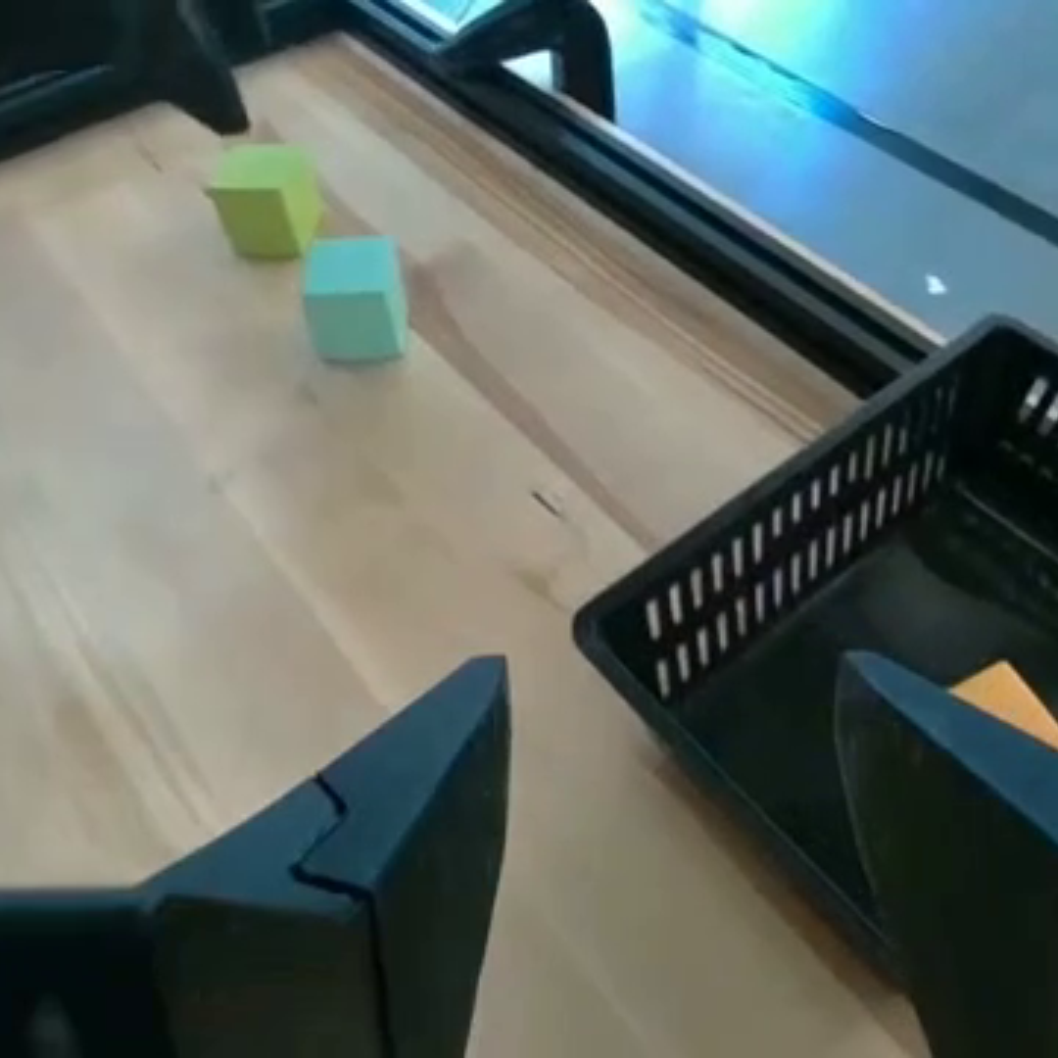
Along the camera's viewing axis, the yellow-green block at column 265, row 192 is 14.2 in out.
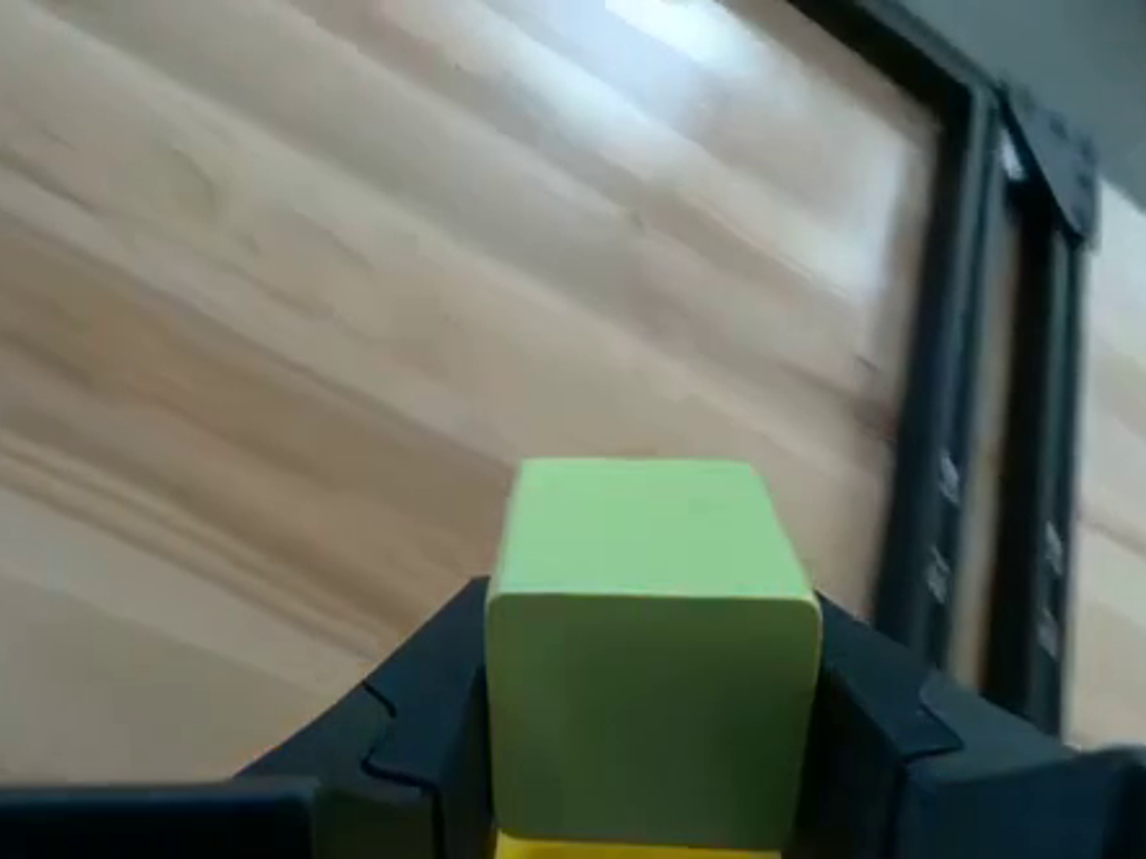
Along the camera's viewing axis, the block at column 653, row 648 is 3.0 in out.
